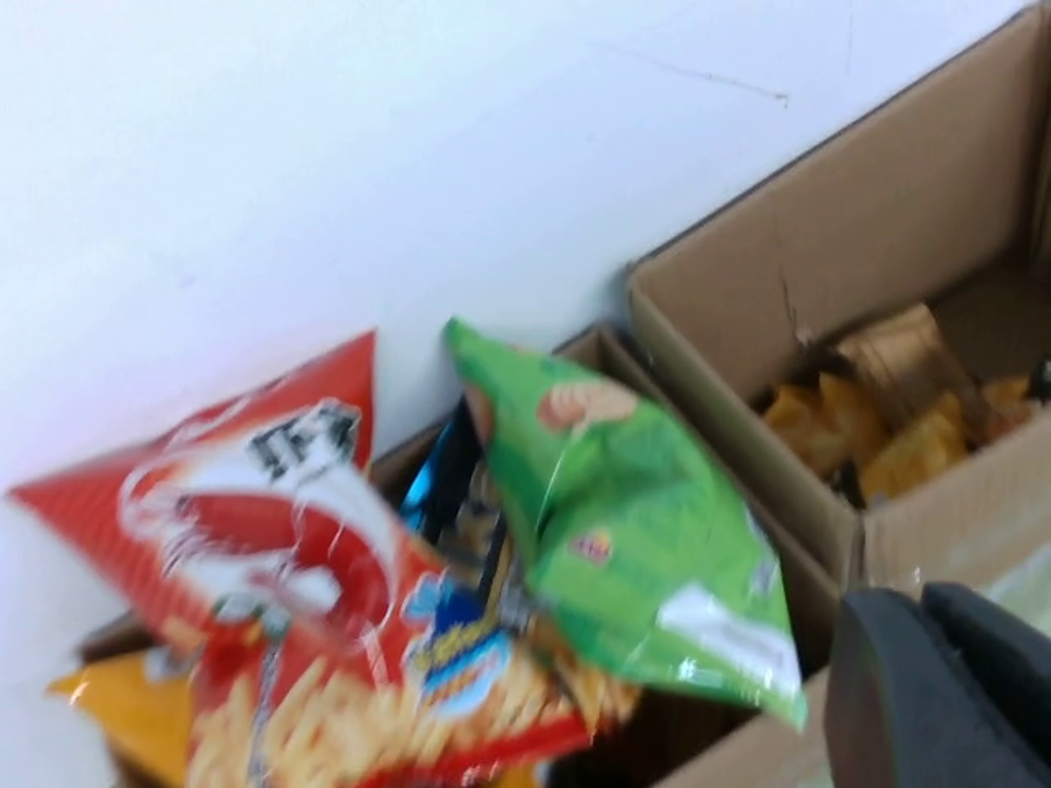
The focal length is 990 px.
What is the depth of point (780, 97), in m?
0.479
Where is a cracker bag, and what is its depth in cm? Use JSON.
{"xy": [651, 565], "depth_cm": 39.5}
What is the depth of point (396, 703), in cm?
37.4
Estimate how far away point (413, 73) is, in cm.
38.6
